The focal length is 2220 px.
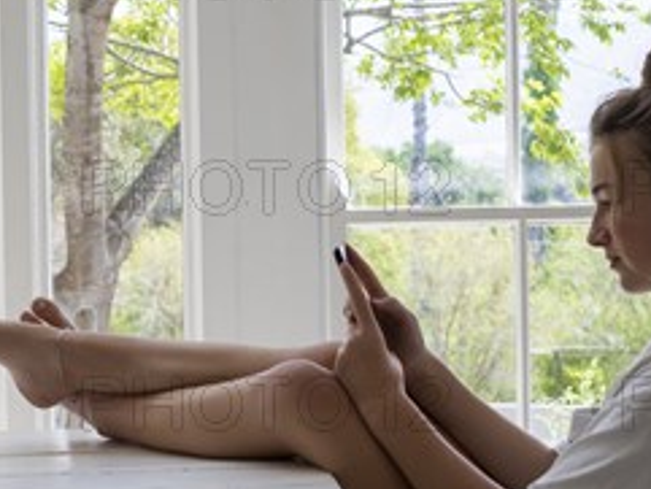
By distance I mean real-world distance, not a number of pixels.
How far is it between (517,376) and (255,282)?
0.50 m

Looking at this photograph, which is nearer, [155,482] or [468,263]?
[155,482]

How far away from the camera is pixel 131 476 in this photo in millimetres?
2652

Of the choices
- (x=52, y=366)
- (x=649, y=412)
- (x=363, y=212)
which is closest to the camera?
(x=649, y=412)

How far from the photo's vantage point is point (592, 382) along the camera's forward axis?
401 cm

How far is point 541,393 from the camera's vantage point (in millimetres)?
3987

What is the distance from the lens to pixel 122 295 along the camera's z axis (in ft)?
13.1

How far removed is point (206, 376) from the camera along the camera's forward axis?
3012 mm

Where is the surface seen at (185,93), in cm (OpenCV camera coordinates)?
(-25, -27, 397)

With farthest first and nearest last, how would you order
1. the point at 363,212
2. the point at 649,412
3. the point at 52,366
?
the point at 363,212, the point at 52,366, the point at 649,412

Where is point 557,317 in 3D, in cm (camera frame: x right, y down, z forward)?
(42, 13, 398)

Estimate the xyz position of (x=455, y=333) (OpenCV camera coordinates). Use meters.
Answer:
(0.23, 0.16, 3.98)

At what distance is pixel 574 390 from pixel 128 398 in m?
1.21

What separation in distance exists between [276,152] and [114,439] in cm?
95

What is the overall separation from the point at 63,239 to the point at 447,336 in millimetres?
711

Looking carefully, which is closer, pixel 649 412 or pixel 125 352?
pixel 649 412

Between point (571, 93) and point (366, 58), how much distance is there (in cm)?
38

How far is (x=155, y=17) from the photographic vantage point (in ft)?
13.1

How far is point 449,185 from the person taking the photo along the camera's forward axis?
3993 mm

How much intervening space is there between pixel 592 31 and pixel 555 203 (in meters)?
0.32

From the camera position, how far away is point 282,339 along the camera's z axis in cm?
389

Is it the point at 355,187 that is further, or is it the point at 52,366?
the point at 355,187

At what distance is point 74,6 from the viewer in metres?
3.98
